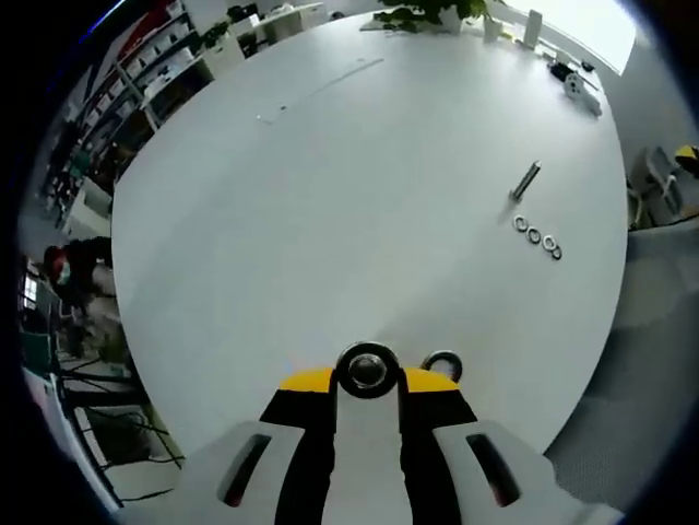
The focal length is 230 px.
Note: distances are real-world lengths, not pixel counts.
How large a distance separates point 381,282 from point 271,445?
0.556 ft

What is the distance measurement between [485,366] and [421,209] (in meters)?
0.17

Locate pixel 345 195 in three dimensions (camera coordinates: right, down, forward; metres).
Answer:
(-0.020, -0.080, 0.243)

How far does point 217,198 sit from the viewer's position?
0.897 feet

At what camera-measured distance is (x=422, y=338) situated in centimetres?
19.1

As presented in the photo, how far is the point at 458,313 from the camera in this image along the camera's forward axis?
0.635 ft

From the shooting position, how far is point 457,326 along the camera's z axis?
0.19 metres

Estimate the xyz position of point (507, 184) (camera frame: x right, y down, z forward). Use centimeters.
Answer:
(17.3, -10.1, 22.6)

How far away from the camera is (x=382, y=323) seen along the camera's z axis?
7.85 inches

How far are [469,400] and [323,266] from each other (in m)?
0.19

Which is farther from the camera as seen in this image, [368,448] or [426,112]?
[426,112]

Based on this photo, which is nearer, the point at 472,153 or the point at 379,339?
the point at 379,339

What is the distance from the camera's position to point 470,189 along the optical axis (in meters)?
0.23

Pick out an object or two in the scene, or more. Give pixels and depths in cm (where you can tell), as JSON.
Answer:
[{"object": "upright threaded stud", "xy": [367, 370]}, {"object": "loose washer", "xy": [442, 364], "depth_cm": 17.9}]

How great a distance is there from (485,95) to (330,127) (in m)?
0.29

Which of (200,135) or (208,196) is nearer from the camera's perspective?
(208,196)

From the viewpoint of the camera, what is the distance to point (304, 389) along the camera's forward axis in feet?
0.28

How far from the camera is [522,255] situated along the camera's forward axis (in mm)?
200
